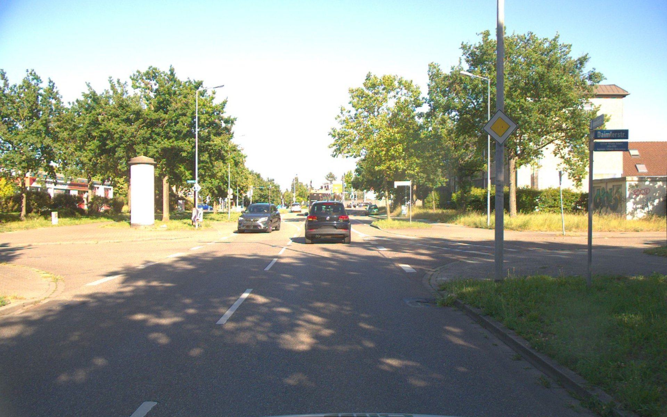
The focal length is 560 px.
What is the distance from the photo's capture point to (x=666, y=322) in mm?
6331

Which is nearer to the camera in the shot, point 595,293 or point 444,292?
point 595,293

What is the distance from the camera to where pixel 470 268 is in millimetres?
13841

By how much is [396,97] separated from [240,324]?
37.6 m

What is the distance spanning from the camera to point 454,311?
8.50 metres

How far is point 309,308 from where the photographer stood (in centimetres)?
852

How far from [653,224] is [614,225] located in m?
2.38

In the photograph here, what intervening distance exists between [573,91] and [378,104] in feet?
42.6

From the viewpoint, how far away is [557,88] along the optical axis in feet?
115

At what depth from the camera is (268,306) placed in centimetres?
863

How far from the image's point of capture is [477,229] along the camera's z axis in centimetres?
3135

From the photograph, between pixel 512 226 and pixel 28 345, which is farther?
pixel 512 226

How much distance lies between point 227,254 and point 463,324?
38.9ft

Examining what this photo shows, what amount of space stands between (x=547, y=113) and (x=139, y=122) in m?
28.0

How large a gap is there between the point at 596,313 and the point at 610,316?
1.04 feet

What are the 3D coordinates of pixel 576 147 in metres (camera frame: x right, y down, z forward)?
(15.87, -3.67, 37.49)

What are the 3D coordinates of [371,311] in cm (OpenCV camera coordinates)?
(48, 151, 832)

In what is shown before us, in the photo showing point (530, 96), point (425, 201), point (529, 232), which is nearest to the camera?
point (529, 232)

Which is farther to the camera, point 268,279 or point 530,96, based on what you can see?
point 530,96

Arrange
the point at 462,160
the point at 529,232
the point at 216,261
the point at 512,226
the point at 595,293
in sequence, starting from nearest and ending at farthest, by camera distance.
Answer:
1. the point at 595,293
2. the point at 216,261
3. the point at 529,232
4. the point at 512,226
5. the point at 462,160

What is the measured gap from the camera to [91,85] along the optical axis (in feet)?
124

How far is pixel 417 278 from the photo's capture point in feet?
39.9

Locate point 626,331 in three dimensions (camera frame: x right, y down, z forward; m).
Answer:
(3.15, 1.32, 6.16)
